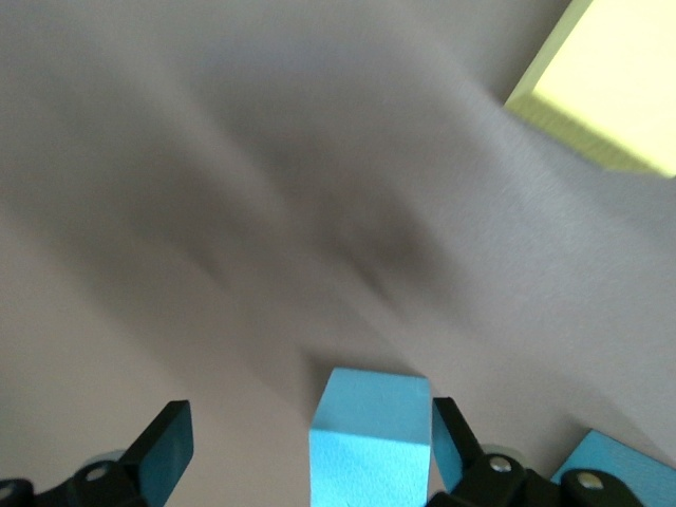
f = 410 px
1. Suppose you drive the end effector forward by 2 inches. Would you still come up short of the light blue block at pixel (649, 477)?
no
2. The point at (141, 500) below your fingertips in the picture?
yes
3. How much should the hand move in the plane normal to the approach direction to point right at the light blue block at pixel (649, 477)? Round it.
17 centimetres to the right, 6 centimetres down
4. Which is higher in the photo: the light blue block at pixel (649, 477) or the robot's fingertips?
the robot's fingertips
